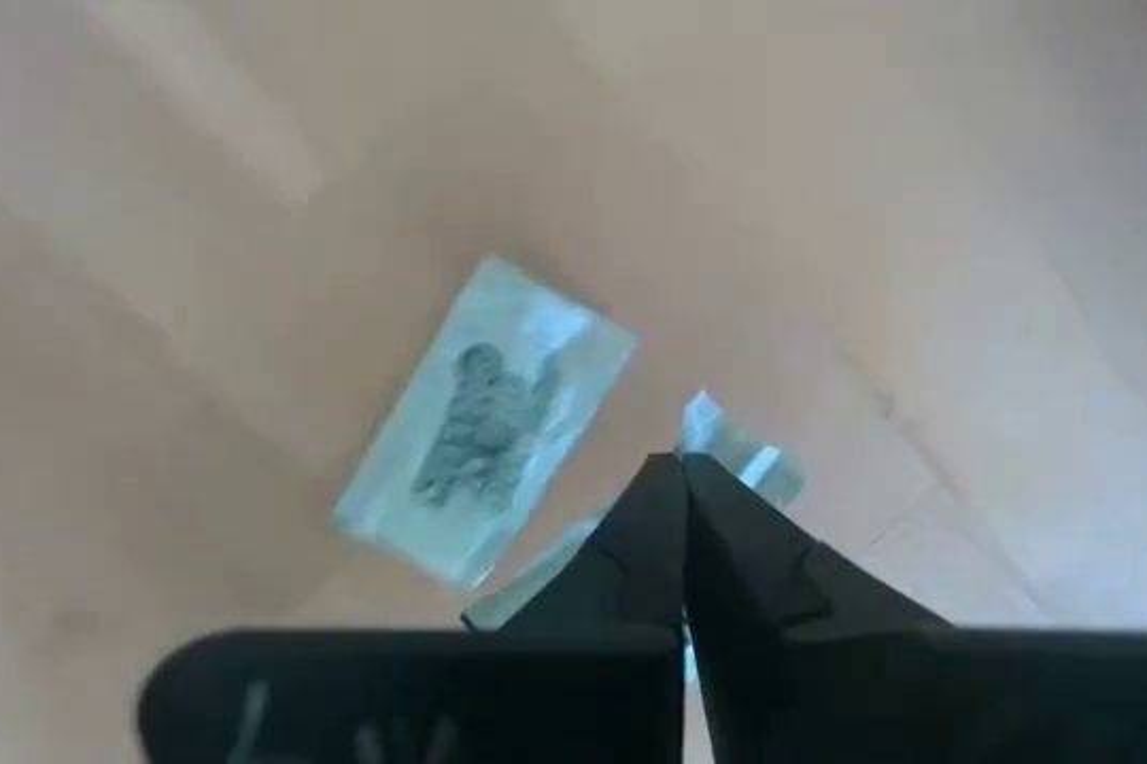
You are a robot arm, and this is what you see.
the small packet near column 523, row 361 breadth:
3.3 cm
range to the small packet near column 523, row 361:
13.4 cm
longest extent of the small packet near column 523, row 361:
6.0 cm
